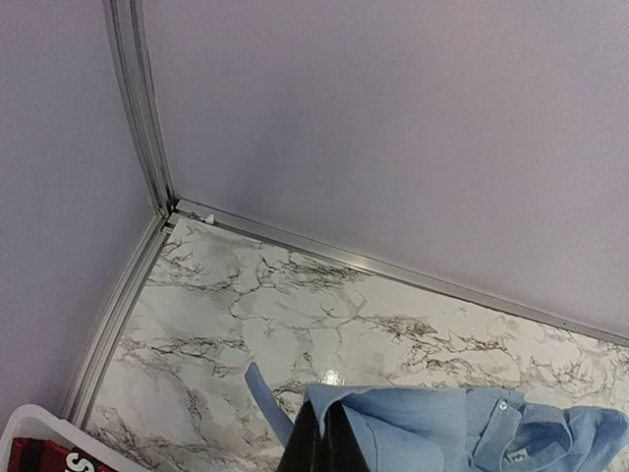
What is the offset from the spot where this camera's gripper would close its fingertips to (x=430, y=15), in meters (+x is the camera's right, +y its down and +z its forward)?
(0.089, -0.239, 0.125)

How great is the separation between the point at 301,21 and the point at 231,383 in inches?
16.19

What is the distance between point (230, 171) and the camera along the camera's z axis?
443 millimetres

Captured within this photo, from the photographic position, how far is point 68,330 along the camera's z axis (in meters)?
0.339

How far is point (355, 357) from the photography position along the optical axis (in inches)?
17.15

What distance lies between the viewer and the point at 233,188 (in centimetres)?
47.2

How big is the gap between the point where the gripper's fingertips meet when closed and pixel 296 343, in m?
0.350

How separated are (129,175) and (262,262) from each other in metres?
0.237

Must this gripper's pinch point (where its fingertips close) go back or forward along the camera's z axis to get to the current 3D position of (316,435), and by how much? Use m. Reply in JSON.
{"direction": "back", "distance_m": 0.021}

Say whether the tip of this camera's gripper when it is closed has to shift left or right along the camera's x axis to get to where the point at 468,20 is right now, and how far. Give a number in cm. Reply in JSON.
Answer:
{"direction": "right", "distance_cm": 12.0}

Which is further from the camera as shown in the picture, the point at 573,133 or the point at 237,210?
the point at 237,210

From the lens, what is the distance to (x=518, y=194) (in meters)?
0.343

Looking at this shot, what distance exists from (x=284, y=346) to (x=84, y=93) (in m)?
0.392

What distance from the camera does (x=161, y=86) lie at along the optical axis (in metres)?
0.342

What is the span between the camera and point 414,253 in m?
0.488

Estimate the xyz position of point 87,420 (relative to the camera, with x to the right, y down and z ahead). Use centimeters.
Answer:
(-30.3, 23.1, 31.5)

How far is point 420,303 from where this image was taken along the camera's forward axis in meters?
0.498

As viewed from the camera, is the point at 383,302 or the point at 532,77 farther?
the point at 383,302

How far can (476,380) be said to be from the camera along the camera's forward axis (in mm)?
444

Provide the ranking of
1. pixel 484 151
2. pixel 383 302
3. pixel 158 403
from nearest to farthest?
pixel 484 151, pixel 158 403, pixel 383 302

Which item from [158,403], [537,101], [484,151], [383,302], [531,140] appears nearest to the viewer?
[537,101]

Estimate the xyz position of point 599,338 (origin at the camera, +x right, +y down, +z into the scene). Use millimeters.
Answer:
(609, 210, 527)

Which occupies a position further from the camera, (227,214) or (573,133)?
(227,214)

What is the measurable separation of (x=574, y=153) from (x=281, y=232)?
1.374ft

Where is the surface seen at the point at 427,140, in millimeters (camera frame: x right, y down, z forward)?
(112, -107, 325)

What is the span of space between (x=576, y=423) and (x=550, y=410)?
56 mm

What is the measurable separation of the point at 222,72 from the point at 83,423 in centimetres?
46.4
